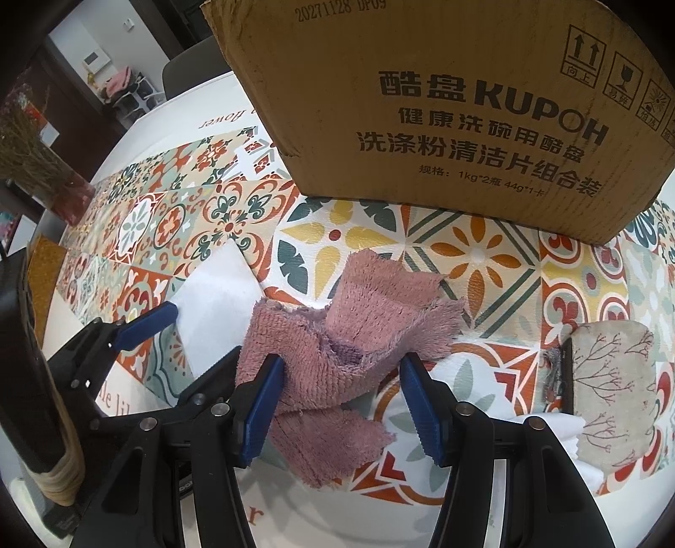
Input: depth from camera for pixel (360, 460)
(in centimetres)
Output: 11.3 centimetres
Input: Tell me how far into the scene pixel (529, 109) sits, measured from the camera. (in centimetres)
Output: 6.3 centimetres
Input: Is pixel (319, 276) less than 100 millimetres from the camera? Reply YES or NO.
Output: NO
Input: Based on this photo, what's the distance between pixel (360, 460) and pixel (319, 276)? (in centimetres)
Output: 10.8 centimetres
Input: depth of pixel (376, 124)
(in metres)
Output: 0.101 metres
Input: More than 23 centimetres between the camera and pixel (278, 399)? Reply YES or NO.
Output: NO
